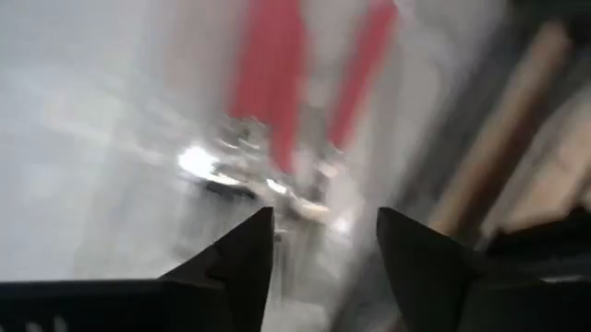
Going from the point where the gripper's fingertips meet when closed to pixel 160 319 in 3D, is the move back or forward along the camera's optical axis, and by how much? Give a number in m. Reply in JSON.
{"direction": "back", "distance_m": 0.073}

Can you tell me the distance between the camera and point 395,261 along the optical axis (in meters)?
0.089

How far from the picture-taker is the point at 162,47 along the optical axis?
0.629ft

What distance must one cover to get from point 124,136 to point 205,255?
171 millimetres

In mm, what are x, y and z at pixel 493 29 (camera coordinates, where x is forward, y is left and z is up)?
(205, -136, 97)

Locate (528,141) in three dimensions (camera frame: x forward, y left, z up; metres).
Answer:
(0.217, -0.169, 0.020)

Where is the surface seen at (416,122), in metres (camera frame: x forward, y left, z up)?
(0.219, -0.087, 0.034)

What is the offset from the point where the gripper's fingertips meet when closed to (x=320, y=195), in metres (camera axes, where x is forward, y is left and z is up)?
(0.115, -0.007, -0.001)

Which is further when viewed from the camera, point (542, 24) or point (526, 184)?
point (526, 184)

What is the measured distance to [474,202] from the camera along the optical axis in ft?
0.743

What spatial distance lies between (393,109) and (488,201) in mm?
102

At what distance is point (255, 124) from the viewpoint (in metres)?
0.206

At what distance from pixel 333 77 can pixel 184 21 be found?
0.103 meters

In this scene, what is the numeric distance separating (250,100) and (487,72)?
6.66 inches

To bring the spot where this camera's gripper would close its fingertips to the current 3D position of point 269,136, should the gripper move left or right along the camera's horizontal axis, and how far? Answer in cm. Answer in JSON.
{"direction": "left", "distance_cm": 3.0}

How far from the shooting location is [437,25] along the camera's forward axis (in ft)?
0.667

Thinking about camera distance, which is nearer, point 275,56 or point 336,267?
point 275,56

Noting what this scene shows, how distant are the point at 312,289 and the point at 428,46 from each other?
0.204 metres

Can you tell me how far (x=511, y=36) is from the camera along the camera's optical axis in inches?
8.00

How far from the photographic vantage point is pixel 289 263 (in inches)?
9.35

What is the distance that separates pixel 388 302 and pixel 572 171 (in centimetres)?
17.0

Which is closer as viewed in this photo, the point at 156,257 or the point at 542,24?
the point at 542,24

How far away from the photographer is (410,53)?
20.6cm

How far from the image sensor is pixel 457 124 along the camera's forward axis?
0.221 m

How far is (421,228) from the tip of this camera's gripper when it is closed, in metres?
0.035
